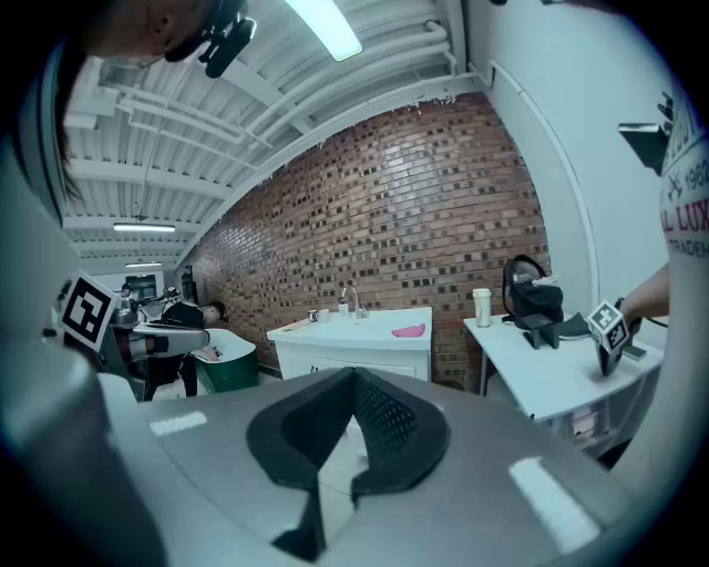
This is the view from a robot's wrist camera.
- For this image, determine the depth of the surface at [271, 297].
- The depth is 175.4 centimeters.
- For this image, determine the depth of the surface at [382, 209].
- The depth is 116.8 centimeters.
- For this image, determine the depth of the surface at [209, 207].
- The depth is 259.6 centimeters.
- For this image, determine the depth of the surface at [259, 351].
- The depth is 199.7 centimeters.
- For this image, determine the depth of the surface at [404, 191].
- The depth is 108.6 centimeters.
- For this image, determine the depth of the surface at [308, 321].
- The depth is 137.5 centimeters.
